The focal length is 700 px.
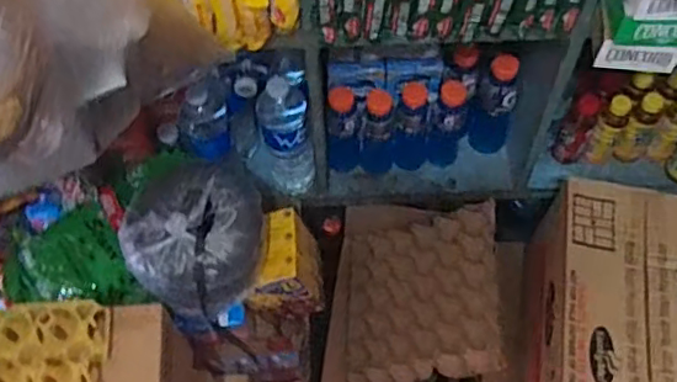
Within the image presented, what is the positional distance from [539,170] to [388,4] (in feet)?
1.682

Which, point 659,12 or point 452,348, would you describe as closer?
point 659,12

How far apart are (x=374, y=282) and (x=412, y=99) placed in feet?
1.132

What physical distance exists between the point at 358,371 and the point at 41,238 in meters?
0.539

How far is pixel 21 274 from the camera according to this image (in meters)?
0.992

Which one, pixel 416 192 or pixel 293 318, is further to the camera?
pixel 416 192

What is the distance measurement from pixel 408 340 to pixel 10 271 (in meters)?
0.622

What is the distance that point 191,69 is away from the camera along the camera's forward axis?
0.815 m

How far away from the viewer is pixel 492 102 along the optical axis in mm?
1110

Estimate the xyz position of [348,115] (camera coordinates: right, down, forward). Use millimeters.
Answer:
(16, -118, 1094)

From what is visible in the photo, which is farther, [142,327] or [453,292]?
[453,292]

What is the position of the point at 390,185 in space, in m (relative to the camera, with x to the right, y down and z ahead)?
(0.092, -0.010, 1.231)

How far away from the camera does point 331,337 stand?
4.104 feet

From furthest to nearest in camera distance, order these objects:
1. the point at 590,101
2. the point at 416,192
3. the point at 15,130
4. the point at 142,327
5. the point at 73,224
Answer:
the point at 416,192
the point at 590,101
the point at 73,224
the point at 142,327
the point at 15,130

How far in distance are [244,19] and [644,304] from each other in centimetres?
64.9

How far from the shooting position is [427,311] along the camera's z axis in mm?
1166

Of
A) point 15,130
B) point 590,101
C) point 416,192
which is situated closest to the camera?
point 15,130

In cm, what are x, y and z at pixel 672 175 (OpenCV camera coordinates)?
(56.7, -2.6, 118.9)

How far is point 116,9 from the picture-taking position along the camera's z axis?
0.685m

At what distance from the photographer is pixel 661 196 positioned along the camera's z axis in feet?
3.354

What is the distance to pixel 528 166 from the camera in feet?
3.713

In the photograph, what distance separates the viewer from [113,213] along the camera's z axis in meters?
1.010

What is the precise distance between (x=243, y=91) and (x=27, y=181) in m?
0.355
